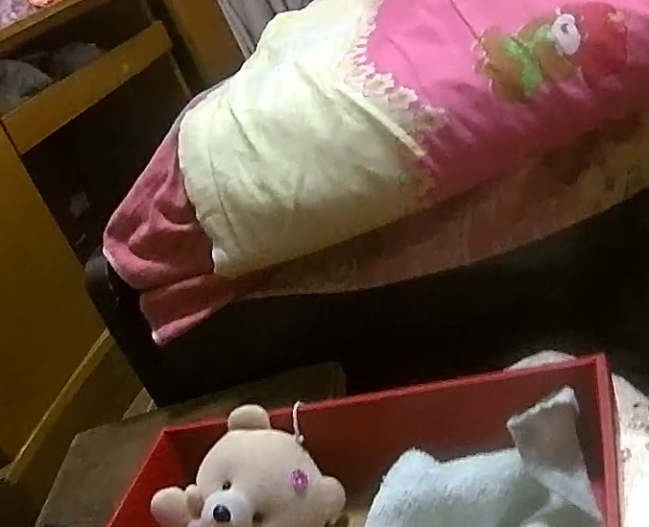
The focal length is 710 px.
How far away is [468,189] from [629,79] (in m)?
0.140

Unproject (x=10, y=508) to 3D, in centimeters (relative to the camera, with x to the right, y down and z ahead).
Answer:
(-44.7, 33.8, 90.3)

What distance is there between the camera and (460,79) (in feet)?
1.566

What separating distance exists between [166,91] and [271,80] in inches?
42.43

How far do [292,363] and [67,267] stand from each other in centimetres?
60.7

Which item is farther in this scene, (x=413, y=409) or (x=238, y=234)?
(x=238, y=234)

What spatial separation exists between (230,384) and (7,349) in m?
0.464

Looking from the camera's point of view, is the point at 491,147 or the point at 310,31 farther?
the point at 310,31

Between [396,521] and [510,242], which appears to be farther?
[510,242]

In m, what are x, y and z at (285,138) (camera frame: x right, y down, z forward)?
(-0.028, -0.093, 0.528)

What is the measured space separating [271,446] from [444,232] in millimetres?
208

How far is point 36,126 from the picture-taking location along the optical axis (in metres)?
1.068

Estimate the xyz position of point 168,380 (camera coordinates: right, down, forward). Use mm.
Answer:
(-140, 104, 627)

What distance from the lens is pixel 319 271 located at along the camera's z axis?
55.6 centimetres

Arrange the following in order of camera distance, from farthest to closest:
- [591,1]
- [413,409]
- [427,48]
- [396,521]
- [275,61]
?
[275,61] > [427,48] > [591,1] > [413,409] > [396,521]

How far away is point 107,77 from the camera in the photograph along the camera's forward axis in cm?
126.9

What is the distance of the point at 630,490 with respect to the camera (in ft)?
1.143

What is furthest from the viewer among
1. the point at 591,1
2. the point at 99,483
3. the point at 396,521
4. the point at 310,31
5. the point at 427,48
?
the point at 310,31

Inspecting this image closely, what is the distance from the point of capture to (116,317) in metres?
0.605

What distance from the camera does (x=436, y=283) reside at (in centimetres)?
55.0

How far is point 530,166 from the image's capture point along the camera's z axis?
0.492 metres

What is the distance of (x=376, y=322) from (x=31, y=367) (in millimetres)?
607

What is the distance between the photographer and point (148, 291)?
59.9cm
